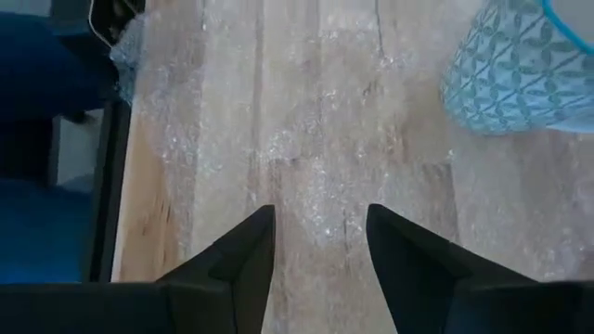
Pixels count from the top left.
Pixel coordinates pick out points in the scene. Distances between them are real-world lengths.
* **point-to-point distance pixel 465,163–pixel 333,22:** 5.4 inches.
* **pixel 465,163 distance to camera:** 7.9 inches.
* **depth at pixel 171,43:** 8.7 inches.
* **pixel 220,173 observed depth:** 7.8 inches.
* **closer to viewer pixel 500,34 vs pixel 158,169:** Pixel 500,34.
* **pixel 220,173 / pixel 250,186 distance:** 0.9 inches.
